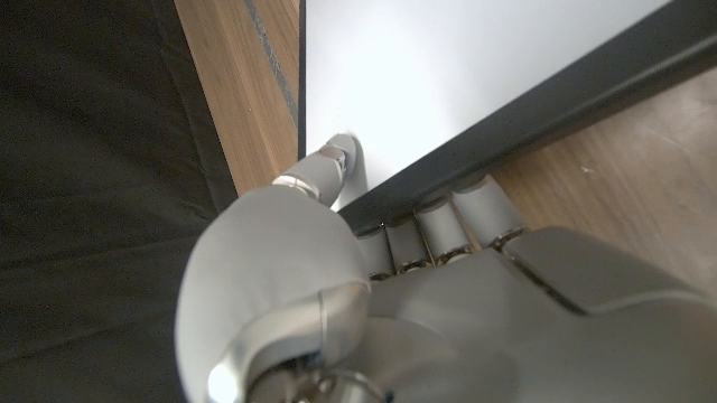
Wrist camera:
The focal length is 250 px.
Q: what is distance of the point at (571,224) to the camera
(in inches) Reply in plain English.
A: The distance from the camera to the point at (571,224) is 6.1 inches.
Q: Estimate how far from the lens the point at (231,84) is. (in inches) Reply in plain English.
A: Along the camera's viewing axis, the point at (231,84) is 17.8 inches out.
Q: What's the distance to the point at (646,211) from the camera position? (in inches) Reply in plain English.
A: The distance from the camera to the point at (646,211) is 5.3 inches.
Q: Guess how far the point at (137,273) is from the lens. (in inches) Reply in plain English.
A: The range from the camera to the point at (137,273) is 15.0 inches.
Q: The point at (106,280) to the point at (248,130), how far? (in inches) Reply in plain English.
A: The direct distance between the point at (106,280) and the point at (248,130) works out to 11.4 inches.
